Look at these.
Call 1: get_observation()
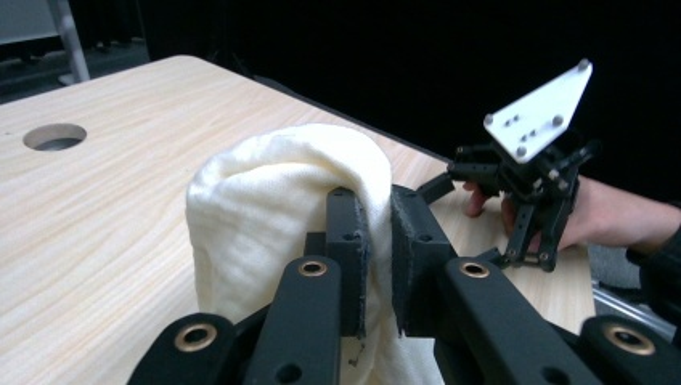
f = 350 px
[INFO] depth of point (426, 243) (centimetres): 8
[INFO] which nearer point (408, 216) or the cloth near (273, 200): point (408, 216)
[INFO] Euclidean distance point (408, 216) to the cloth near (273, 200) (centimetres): 5
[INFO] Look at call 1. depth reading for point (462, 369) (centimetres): 7
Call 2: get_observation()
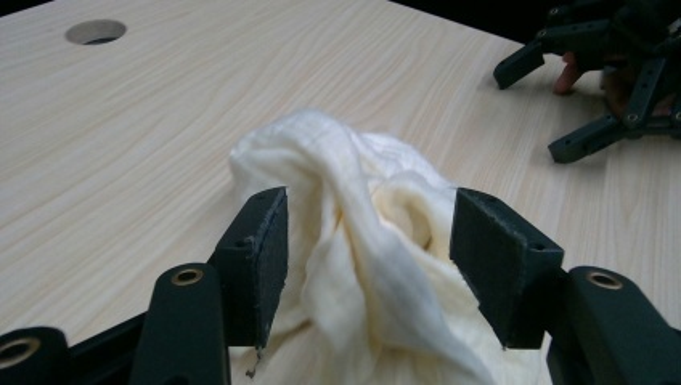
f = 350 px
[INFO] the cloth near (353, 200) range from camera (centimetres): 13
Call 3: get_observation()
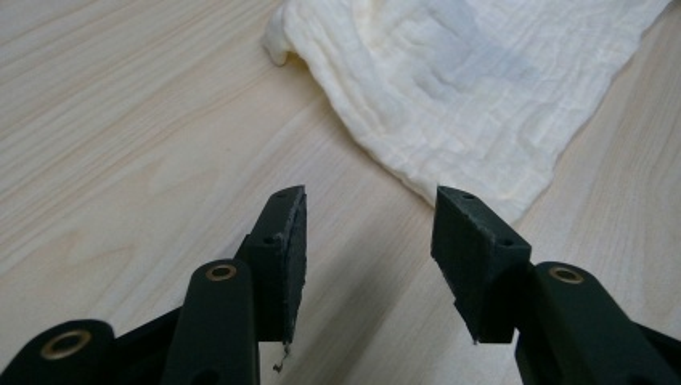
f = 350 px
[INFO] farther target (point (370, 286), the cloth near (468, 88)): cloth near (468, 88)
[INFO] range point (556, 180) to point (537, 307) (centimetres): 11
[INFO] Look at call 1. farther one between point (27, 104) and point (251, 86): point (251, 86)
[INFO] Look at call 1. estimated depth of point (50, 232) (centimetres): 26
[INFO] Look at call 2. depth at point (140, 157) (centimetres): 22
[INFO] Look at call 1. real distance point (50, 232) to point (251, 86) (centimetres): 31
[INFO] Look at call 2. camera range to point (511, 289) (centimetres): 7
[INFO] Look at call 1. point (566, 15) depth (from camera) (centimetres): 67
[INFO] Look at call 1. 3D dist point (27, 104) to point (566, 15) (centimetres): 87
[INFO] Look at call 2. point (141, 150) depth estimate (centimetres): 23
